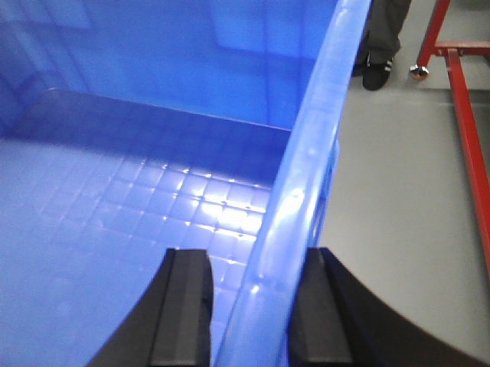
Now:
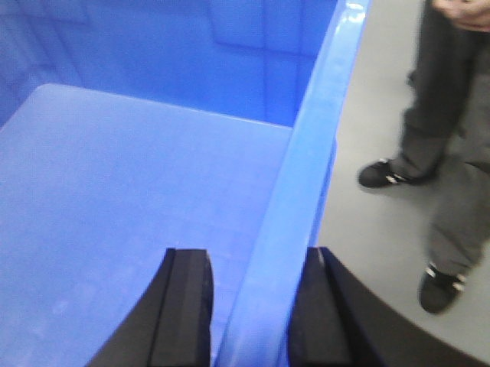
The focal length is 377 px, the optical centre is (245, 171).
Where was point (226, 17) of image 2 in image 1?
[222, 18]
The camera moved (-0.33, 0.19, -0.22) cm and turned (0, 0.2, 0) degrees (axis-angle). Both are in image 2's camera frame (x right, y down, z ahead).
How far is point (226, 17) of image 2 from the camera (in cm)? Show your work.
Match in image 1: (222, 18)
Lens distortion: small
Without the rotation = (222, 18) rotated by (0, -0.2, 0) degrees = (221, 18)
Shift in x = 221 - 226 = -5 px, too small to triangulate
Depth ≈ 29.6 cm
